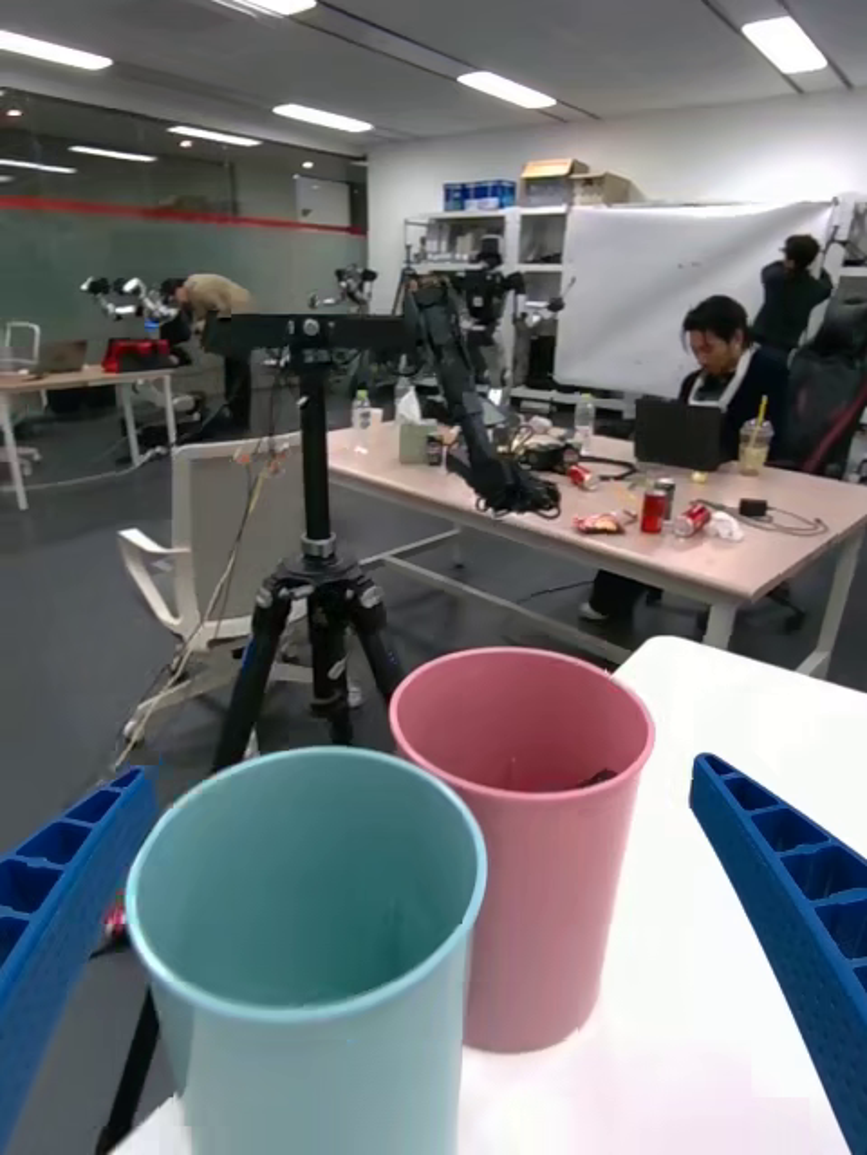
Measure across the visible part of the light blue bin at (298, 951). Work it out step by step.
Physical size ≈ 13.6 cm
Edge pixels: (138, 951), (468, 951)
Size in pixels = 468 - 138 = 330 px
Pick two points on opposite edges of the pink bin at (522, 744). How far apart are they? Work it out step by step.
Physical size ≈ 25.5 cm
Edge pixels: (503, 647), (590, 1011)
Size in pixels = √((590 - 503)² + (1011 - 647)²) = 374 px
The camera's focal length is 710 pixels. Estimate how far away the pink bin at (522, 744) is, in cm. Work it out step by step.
Depth = focal length × physical size / size in pixels = 710 × 25.5 / 374 = 48.4 cm
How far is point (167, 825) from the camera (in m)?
0.35
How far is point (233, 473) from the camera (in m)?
1.81
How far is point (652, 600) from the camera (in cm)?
315.8
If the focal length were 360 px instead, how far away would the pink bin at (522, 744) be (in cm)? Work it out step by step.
Depth = focal length × physical size / size in pixels = 360 × 25.5 / 374 = 24.5 cm
